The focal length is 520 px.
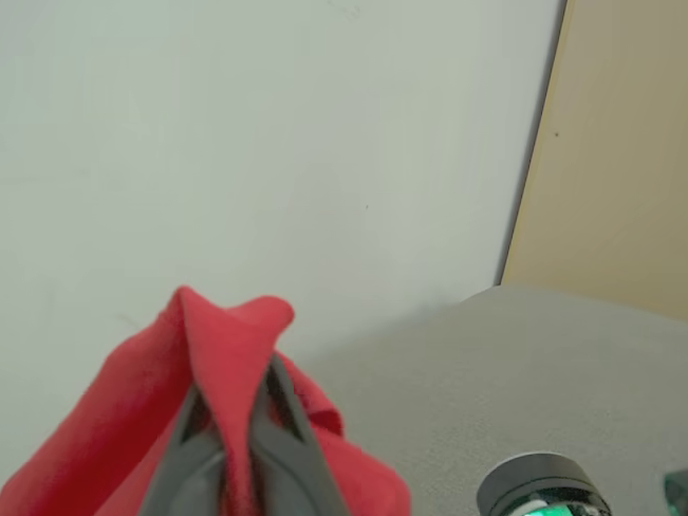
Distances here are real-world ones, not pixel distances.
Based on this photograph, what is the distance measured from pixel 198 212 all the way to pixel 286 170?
7.14 inches

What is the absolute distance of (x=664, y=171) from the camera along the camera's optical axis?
1.317 metres

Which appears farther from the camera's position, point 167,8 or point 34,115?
point 167,8

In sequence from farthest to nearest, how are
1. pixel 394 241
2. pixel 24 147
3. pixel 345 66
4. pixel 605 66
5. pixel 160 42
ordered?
pixel 605 66 > pixel 394 241 > pixel 345 66 > pixel 160 42 > pixel 24 147

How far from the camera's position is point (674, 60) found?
128.8 cm

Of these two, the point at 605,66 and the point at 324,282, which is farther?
the point at 605,66

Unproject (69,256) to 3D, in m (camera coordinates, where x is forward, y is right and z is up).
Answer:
(0.512, -0.292, 0.005)

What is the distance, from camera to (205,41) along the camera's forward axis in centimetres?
62.7

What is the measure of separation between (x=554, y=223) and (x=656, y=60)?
0.390 meters

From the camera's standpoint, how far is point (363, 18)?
0.883 metres

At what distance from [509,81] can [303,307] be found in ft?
2.849

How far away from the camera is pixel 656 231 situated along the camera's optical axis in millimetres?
1334

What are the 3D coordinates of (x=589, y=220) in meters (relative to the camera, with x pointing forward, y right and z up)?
(1.396, 0.576, 0.082)

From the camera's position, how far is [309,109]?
31.98 inches

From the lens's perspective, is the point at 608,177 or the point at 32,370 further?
the point at 608,177

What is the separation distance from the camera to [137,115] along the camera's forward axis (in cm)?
56.3

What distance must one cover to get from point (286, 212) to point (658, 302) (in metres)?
0.955

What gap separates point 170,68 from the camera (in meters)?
0.591

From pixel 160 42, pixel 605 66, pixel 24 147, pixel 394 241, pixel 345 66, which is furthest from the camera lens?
pixel 605 66

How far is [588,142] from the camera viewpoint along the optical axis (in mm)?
1383

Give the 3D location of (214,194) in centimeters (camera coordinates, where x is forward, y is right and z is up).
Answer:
(68.1, -17.1, 8.6)

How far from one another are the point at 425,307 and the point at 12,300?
100.4 cm

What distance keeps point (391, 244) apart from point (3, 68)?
803 mm
